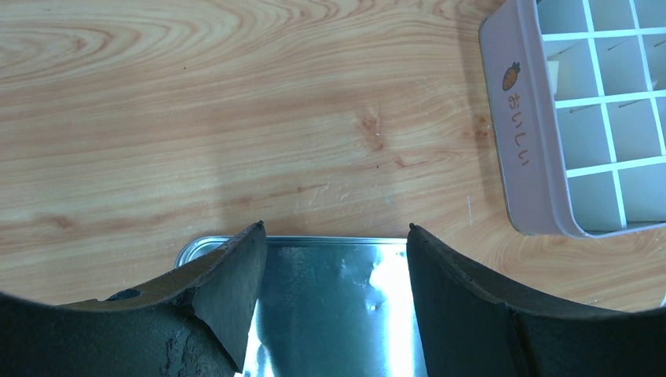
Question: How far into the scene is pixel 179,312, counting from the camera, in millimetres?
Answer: 65 millimetres from the camera.

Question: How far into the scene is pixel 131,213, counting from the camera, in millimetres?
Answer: 215 millimetres from the camera.

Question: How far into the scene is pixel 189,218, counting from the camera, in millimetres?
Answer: 222 millimetres from the camera.

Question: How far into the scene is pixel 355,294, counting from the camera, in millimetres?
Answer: 236 millimetres from the camera.

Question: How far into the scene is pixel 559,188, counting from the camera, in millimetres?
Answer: 214 millimetres from the camera.

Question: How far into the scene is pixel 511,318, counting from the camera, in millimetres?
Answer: 62 millimetres from the camera.

